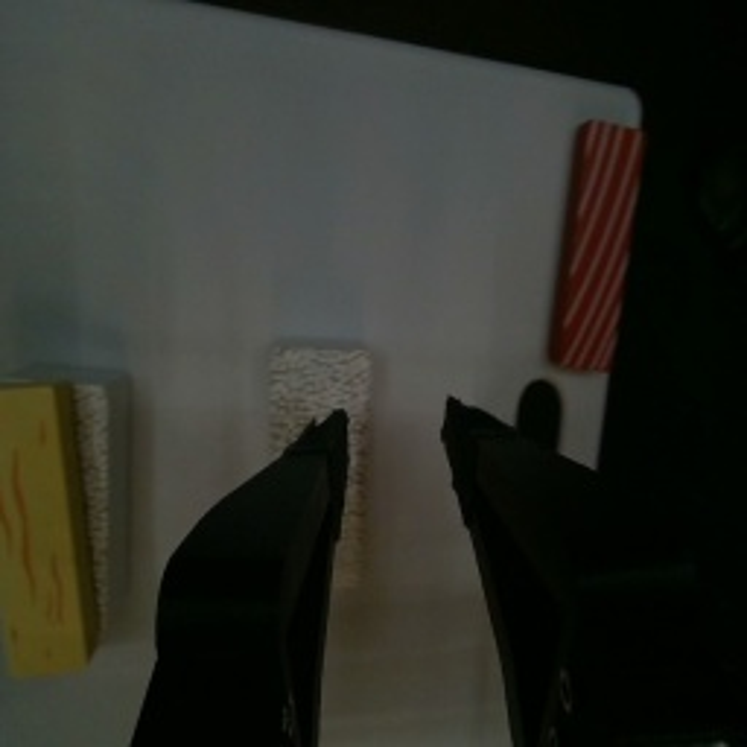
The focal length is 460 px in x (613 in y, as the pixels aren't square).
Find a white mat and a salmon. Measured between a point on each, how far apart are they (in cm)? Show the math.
White mat: pixel (293, 176), depth ≈ 18.9 cm
Salmon: pixel (599, 243), depth ≈ 20.6 cm
Difference across the image ≈ 13.7 cm
Depth difference = 20.6 - 18.9 = 1.7 cm
Distance = √(difference across the image² + depth difference²) = √(13.7² + 1.7²) = 13.8 cm
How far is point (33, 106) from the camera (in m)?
0.18
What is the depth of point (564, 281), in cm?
20.7
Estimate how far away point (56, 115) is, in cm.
17.7
